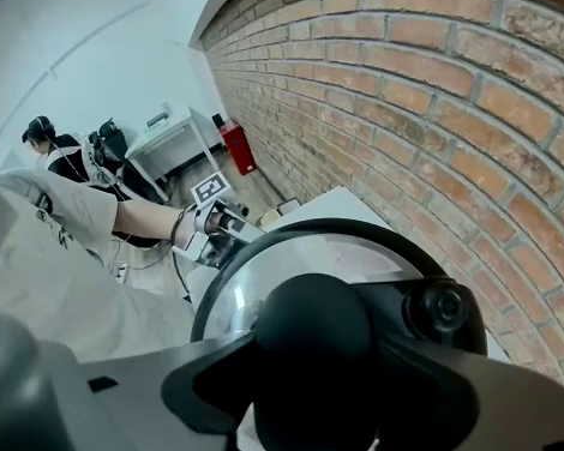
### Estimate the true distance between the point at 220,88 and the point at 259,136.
Looks like 3.7 ft.

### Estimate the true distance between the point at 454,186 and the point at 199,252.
Looks like 1.5 ft.

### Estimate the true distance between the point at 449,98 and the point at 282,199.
Looks like 4.9 ft.

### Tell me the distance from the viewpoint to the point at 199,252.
About 0.9 ft.

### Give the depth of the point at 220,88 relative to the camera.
Maybe 5.9 ft.

